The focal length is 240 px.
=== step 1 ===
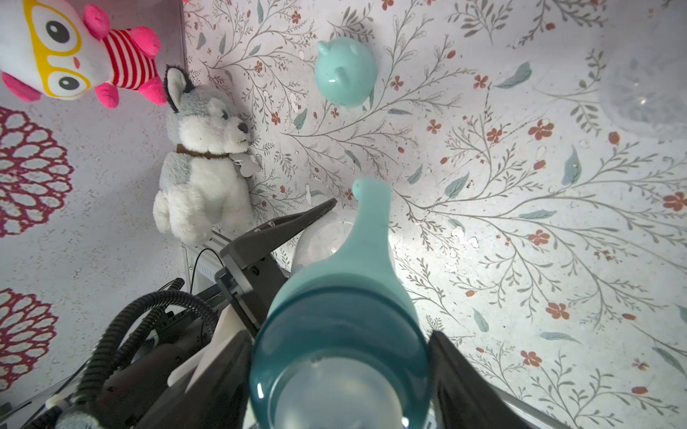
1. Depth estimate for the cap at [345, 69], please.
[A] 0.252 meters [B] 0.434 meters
A
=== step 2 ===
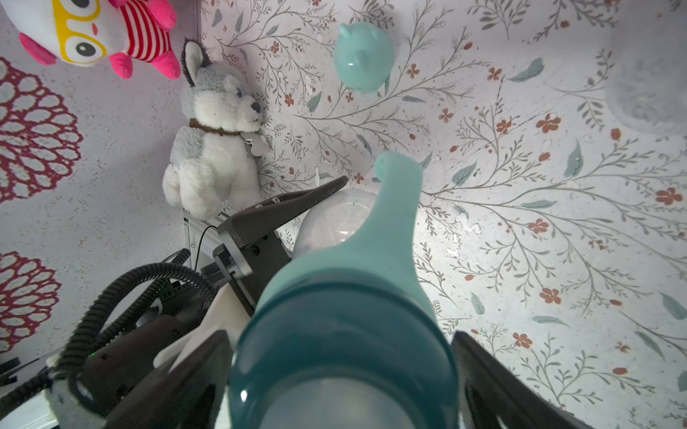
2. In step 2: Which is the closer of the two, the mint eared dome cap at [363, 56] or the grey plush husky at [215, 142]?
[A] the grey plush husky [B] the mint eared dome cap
B
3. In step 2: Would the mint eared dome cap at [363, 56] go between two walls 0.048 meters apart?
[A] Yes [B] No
B
